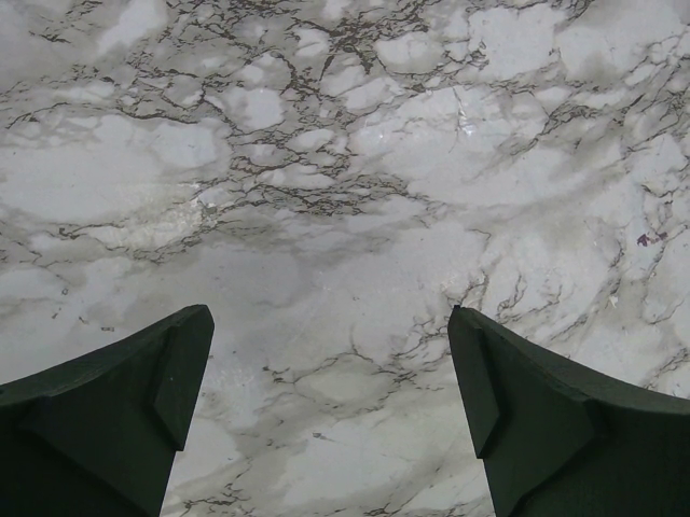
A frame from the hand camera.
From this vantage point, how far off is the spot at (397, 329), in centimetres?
roughly 25.9 cm
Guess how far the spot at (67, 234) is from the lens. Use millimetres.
roughly 215 mm
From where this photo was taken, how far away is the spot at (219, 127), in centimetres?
roughly 22.4 cm
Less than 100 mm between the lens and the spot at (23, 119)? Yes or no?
no
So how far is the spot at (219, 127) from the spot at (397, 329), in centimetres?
roughly 15.4 cm
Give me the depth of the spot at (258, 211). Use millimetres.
roughly 233 mm
